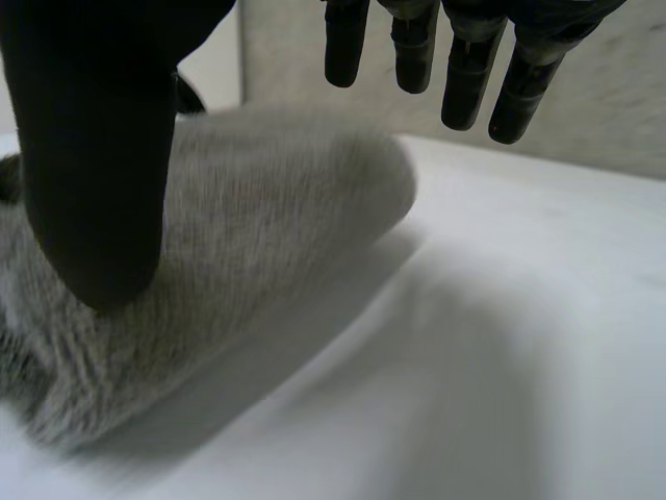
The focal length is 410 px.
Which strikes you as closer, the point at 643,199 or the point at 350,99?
the point at 643,199

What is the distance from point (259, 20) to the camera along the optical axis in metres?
0.82

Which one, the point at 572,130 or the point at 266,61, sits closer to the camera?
the point at 572,130

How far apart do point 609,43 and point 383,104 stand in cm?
32.8

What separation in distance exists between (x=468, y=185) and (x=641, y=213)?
160 millimetres

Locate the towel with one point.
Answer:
(249, 229)

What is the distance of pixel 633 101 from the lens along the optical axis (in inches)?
19.65

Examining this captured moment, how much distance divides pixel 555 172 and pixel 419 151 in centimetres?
17.3

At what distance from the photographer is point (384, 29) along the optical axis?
66.6cm

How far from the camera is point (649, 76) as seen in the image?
483 mm

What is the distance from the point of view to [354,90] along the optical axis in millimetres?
737

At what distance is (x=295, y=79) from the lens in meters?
0.81

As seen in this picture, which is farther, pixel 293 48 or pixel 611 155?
pixel 293 48

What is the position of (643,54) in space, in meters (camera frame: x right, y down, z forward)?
(0.372, -0.227, 0.480)

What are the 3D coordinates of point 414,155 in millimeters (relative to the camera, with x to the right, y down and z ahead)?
(113, -120, 543)

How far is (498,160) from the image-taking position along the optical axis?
0.55 metres

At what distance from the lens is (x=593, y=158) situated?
54.4 cm

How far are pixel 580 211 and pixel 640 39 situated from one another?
0.889 feet
